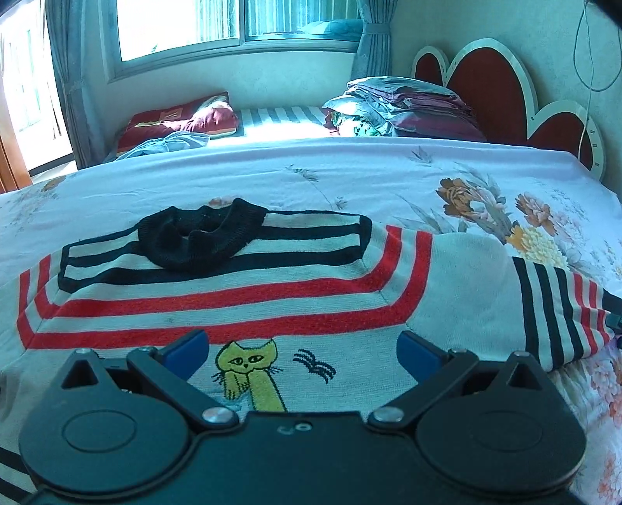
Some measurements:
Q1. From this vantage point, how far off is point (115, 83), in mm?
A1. approximately 1270 mm

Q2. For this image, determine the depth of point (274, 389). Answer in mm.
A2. approximately 198 mm

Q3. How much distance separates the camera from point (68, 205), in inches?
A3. approximately 14.4 in

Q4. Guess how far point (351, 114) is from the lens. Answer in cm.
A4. approximately 114.4 cm

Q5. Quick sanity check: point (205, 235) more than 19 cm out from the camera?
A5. yep

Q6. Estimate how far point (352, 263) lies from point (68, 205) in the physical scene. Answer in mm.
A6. approximately 470 mm

